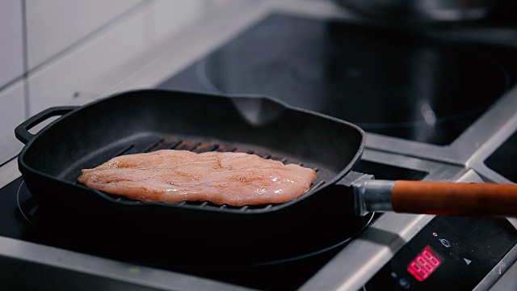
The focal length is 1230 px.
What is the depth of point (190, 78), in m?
1.258
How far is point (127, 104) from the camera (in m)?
1.071
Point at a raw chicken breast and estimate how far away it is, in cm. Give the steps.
Position in the image: (200, 177)
Endpoints: (81, 175), (313, 180)
Apparent size = sqrt((313 - 81)^2 + (180 - 175)^2) = 232 px
Real size: about 18.2 cm
Distance = focal length * real size / apparent size = 1230 * 18.2 / 232 = 96.5 cm
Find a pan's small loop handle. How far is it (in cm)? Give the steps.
Position in the image: (38, 120)
Endpoints: (15, 135), (77, 106)
Apparent size = sqrt((77 - 15)^2 + (135 - 106)^2) = 68 px
Real size: about 5.6 cm
Distance = focal length * real size / apparent size = 1230 * 5.6 / 68 = 101.3 cm
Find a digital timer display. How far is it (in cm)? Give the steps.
Position in the image: (424, 263)
Endpoints: (413, 276), (435, 252)
Apparent size = sqrt((435 - 413)^2 + (276 - 252)^2) = 33 px
Real size: about 2.5 cm
Distance = focal length * real size / apparent size = 1230 * 2.5 / 33 = 93.2 cm
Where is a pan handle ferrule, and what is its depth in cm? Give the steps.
Position in the image: (372, 196)
Endpoints: (354, 199), (391, 192)
Apparent size = sqrt((391 - 354)^2 + (199 - 192)^2) = 38 px
Real size: about 2.8 cm
Distance = focal length * real size / apparent size = 1230 * 2.8 / 38 = 90.6 cm
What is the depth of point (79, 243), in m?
0.927
